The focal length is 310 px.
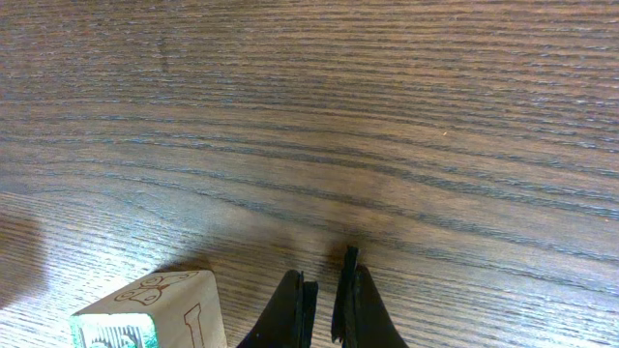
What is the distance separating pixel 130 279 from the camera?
0.399 ft

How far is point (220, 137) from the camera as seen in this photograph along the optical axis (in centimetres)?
10.7

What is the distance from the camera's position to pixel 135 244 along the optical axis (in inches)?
4.70

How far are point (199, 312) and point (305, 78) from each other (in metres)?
0.082

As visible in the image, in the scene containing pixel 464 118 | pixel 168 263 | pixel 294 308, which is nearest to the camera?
pixel 294 308

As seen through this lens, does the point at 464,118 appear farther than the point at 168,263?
No

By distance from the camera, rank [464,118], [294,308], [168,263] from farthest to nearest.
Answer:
[168,263], [464,118], [294,308]

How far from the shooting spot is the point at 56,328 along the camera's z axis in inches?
5.28

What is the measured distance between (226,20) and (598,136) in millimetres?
112

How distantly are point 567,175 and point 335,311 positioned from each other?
76 mm

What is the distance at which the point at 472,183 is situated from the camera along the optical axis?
89 mm

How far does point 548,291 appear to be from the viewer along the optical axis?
86 mm

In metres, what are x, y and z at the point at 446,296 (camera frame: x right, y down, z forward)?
(0.042, 0.037, 0.093)

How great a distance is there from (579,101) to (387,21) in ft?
0.180

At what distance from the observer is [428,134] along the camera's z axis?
90 millimetres

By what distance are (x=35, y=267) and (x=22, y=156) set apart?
4.8 centimetres

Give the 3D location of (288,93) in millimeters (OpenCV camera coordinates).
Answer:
(-6, -25, 99)

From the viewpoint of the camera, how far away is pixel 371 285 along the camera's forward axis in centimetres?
8.1

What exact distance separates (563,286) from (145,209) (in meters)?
0.136

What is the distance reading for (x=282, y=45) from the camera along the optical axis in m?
0.099

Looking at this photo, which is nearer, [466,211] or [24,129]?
[466,211]

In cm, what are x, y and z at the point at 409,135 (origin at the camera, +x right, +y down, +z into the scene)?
(3.0, -1.1, 9.2)

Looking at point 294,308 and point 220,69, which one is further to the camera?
point 220,69
